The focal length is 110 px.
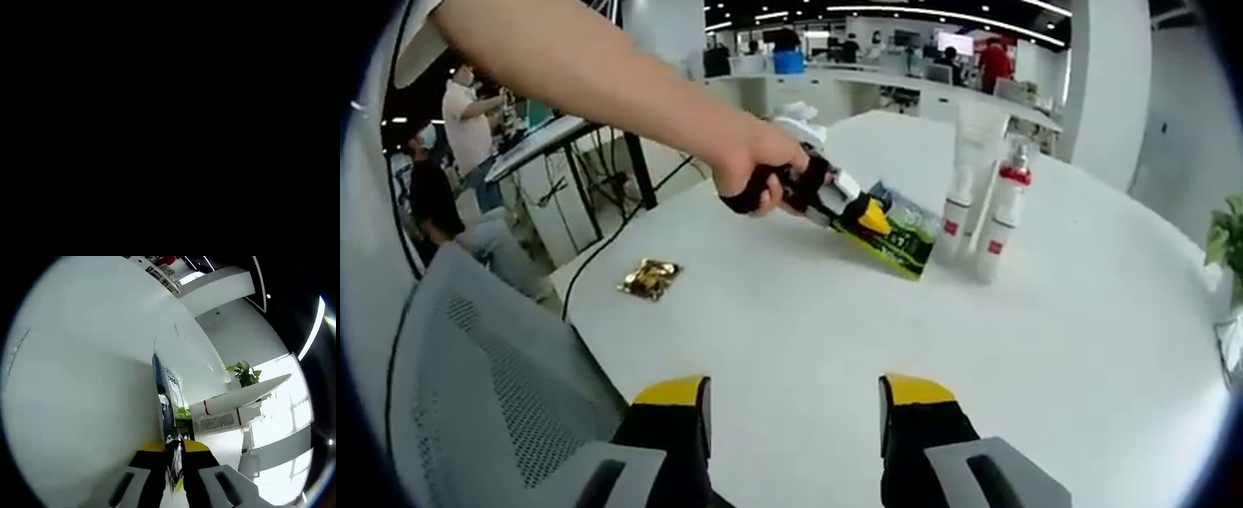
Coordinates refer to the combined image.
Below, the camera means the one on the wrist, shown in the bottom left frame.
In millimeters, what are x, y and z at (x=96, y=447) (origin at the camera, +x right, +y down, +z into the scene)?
(-63, 49, 66)

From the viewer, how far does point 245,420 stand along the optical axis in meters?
0.13

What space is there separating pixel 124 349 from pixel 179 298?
246.9cm

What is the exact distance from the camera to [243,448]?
170.4 cm

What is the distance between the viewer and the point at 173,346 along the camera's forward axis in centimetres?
24.5

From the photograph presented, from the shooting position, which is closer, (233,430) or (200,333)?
(233,430)

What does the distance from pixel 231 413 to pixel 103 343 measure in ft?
0.62

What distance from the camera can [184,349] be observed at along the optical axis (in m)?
0.30

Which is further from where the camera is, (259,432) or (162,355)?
(259,432)

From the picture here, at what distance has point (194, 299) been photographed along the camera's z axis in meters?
1.78

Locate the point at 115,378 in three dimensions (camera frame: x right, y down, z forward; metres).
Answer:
(-0.060, -0.011, 0.105)

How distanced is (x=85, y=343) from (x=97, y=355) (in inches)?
0.80

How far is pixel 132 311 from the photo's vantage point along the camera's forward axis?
16.0 centimetres

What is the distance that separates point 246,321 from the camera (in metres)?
2.02

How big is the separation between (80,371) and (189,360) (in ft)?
0.86

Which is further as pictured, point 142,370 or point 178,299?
point 178,299

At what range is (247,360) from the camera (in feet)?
6.56
